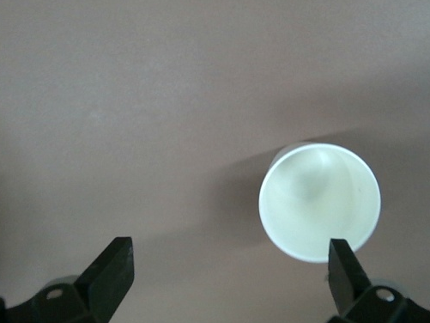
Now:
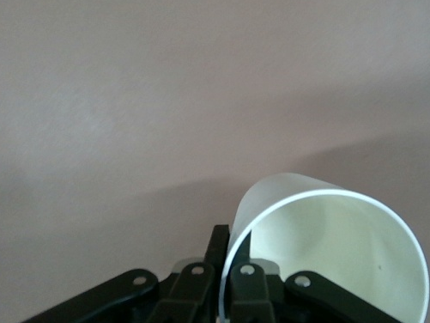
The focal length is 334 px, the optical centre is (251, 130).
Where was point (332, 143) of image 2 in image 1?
out of view
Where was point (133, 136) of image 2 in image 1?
[252, 16]
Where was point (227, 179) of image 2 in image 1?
[345, 56]
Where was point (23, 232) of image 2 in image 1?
[149, 119]
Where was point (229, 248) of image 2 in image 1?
moved
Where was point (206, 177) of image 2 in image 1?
[325, 54]
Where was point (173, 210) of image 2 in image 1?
[293, 89]
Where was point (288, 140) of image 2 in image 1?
[406, 12]
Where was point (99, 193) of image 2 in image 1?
[220, 76]
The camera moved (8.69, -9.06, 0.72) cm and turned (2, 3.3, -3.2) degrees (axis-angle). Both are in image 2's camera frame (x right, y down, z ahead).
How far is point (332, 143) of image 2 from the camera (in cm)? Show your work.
Match in image 1: out of view, so can't triangulate
Estimated depth ≈ 28.2 cm
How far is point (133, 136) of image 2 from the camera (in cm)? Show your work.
Match in image 1: (252, 16)
Lens distortion: small
Corrected for the turn = (252, 16) rotated by (-2, -3.3, 3.2) degrees = (239, 28)
Disparity in y = 28 − 136 = -108 px
Pixels from centre = 28 − 130 = -102 px
Depth = (focal length × move down − pixels from centre × move ahead) / disparity = (334 × (-9.06) − (-102) × 0.72) / (-108) = (-3026.04 − (-73.44)) / (-108) = -2952.6 / (-108) = 27.3 cm
